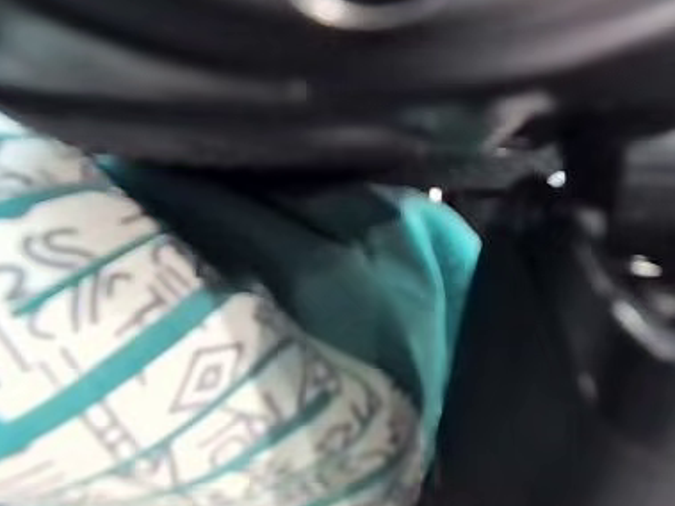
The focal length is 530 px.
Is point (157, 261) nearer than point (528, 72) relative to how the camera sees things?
No

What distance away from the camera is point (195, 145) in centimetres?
6.3

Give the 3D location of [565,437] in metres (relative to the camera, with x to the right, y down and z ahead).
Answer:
(0.024, 0.019, 0.056)

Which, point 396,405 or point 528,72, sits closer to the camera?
point 528,72

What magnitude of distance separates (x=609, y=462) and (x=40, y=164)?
0.250 feet

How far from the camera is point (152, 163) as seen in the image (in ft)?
0.263

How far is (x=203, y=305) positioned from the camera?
0.238ft

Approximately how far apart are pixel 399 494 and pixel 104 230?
6.3 centimetres

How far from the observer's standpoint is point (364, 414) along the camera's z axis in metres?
0.083

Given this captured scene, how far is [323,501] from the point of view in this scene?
0.084m

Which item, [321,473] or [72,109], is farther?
[321,473]

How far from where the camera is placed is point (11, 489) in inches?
2.65

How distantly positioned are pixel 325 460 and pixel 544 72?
61 mm

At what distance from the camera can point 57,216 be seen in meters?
0.069

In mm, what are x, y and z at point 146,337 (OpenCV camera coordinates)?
(-25, 11, 69)

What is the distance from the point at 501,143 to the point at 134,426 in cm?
5.9

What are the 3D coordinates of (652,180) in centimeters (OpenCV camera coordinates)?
(3.5, -0.8, 5.9)

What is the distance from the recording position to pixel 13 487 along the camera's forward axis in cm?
6.7

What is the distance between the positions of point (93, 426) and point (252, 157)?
4.0 cm

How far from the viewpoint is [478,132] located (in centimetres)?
6.0

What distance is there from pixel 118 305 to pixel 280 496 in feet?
0.126
